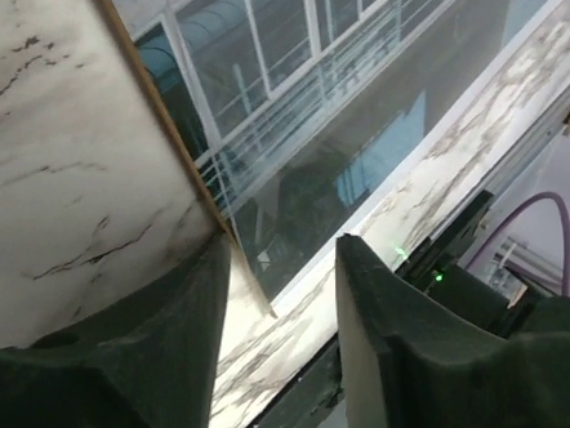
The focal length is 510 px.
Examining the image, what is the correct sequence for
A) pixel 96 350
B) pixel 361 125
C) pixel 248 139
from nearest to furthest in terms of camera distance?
pixel 96 350
pixel 248 139
pixel 361 125

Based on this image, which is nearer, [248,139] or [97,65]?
[97,65]

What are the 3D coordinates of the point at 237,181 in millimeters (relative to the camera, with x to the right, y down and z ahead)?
(-13, -9, 138)

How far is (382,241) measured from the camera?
0.280 meters

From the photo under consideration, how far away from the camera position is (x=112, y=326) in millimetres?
83

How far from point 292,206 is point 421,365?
124mm

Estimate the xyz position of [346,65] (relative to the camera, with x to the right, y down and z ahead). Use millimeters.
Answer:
(18, -44, 145)

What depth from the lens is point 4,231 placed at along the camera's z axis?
9.5cm

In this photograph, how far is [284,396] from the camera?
310mm

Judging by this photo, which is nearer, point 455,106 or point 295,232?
point 295,232

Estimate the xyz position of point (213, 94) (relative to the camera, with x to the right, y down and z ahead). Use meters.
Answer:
(-0.016, -0.027, 0.113)

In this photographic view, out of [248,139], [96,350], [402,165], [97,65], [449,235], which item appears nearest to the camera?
[96,350]

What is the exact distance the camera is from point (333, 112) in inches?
6.14

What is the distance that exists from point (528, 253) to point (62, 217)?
710 mm

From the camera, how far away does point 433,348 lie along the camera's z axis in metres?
0.068

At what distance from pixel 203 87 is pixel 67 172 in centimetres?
3.3

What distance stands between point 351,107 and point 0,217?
107mm

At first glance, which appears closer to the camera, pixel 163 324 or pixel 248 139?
pixel 163 324

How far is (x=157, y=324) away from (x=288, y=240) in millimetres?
104

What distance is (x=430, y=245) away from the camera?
38.1 centimetres

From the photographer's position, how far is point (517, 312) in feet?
1.191

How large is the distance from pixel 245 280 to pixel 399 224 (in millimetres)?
132

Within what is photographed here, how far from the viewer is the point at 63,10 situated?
0.079 meters
